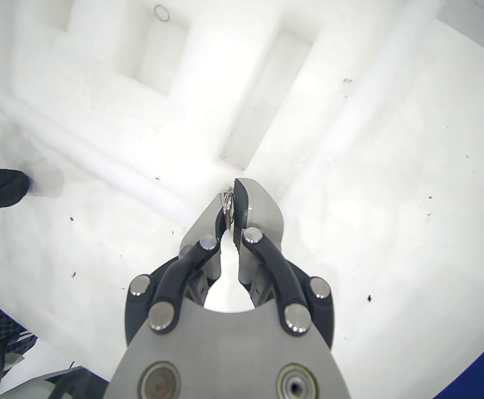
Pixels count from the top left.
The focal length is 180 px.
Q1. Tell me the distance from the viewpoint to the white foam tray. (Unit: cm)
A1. 11.1

